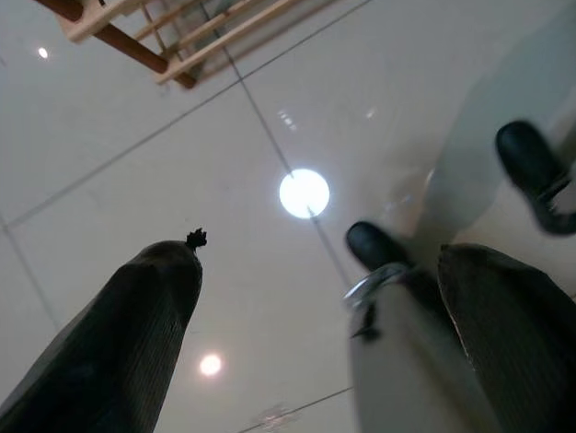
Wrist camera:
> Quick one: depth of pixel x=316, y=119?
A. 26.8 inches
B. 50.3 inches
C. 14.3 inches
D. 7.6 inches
A
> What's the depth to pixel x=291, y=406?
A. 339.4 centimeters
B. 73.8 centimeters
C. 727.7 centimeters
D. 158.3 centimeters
B
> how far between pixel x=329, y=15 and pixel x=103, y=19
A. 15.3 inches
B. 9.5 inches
A
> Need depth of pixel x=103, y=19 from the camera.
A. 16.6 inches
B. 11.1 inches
A
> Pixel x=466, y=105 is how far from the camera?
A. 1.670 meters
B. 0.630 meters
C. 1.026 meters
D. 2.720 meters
B
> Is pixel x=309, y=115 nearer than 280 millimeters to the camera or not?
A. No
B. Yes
A
